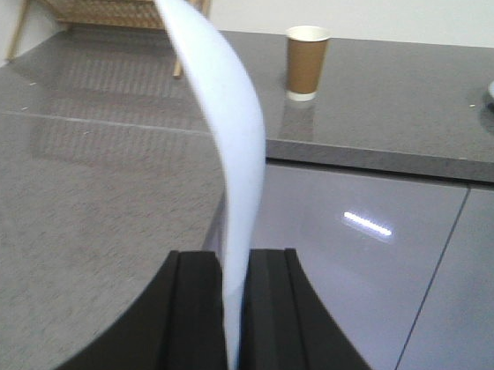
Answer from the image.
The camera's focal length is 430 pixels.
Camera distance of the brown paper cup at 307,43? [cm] 82.6 cm
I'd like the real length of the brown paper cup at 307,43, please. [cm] 15.0 cm
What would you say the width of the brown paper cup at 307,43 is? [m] 0.068 m
